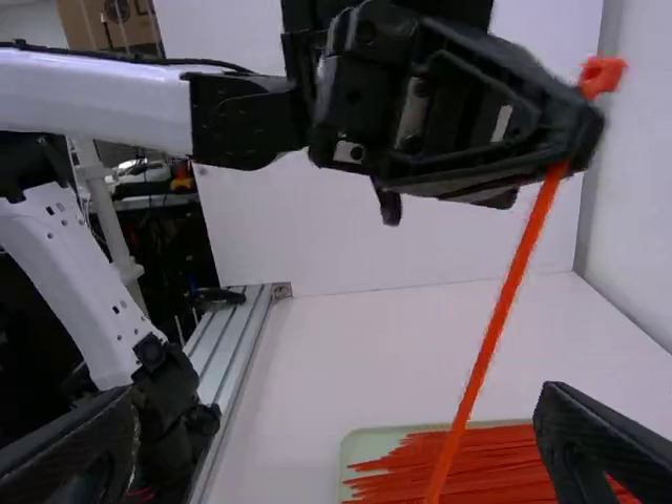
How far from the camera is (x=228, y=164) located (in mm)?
266

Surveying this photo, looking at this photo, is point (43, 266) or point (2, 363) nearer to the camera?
point (43, 266)

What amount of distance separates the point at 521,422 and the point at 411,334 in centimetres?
24.8

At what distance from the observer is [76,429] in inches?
2.88

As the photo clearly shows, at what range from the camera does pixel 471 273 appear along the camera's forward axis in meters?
0.886

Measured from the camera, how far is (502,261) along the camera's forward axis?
876 mm

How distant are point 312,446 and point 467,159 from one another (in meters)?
0.487

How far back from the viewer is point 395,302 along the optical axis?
0.845 meters

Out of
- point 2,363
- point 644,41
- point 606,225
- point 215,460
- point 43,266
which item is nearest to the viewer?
point 43,266

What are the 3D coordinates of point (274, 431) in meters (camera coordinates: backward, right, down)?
(-0.563, -0.086, 0.239)

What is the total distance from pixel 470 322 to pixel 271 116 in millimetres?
615

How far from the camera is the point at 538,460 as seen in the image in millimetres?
471

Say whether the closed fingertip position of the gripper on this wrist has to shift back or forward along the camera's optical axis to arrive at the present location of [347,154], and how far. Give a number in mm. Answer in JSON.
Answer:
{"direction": "forward", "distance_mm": 86}

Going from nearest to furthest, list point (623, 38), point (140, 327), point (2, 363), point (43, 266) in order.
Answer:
point (43, 266), point (140, 327), point (623, 38), point (2, 363)

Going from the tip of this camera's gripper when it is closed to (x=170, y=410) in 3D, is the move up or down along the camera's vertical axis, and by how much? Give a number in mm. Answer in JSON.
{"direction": "down", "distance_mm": 121}

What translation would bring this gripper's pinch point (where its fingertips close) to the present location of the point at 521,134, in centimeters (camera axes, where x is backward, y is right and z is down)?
(-2.8, 5.5, -7.1)

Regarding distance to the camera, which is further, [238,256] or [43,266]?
[238,256]

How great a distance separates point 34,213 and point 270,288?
22.33 inches

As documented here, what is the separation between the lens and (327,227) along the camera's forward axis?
2.797 feet

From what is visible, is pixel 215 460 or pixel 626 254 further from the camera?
pixel 626 254

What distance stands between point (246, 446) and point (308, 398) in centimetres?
11.3

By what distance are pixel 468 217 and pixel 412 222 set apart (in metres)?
0.116

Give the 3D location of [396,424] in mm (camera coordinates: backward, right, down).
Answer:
(-551, 79, 225)

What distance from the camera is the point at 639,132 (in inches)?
26.82

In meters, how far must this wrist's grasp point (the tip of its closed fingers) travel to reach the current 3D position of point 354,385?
0.558

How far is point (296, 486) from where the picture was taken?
1.577 feet

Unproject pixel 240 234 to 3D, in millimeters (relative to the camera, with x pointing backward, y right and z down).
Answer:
(-863, -202, -47)
